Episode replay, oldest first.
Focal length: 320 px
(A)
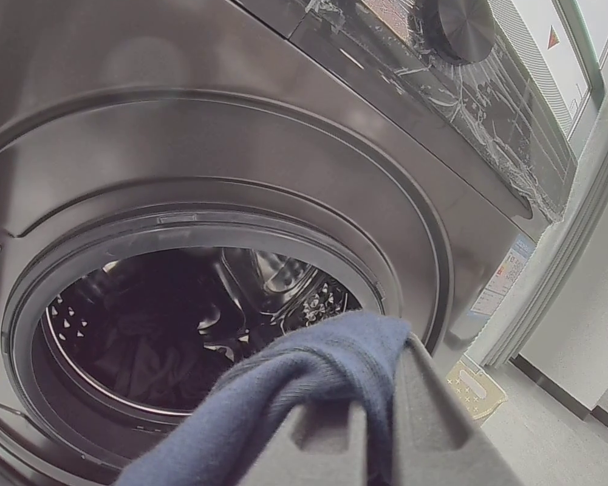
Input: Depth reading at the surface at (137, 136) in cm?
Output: 15.1 cm
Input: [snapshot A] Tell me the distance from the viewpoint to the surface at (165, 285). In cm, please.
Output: 51.4 cm
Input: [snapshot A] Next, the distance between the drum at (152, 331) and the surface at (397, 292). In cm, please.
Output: 36.6 cm
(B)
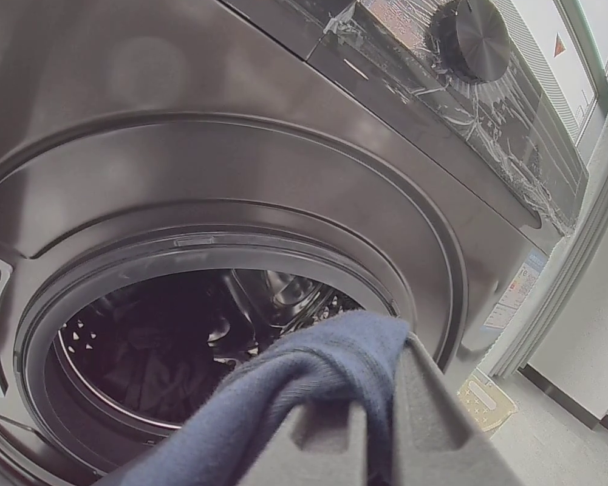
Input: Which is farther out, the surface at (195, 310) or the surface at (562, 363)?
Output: The surface at (562, 363)
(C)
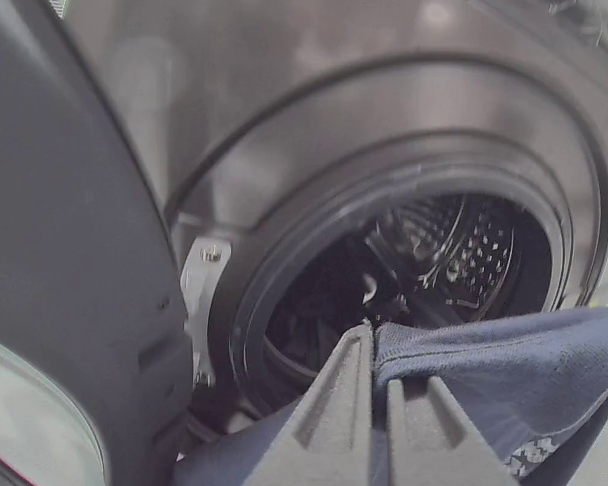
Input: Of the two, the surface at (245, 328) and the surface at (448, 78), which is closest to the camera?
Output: The surface at (448, 78)
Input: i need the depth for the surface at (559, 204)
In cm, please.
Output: 21.4 cm
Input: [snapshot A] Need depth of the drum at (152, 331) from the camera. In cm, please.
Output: 46.1 cm
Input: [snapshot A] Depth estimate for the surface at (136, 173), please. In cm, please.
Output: 16.3 cm
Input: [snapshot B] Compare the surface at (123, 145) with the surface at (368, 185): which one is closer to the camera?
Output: The surface at (123, 145)
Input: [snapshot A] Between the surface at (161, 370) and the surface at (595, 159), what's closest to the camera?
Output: The surface at (161, 370)
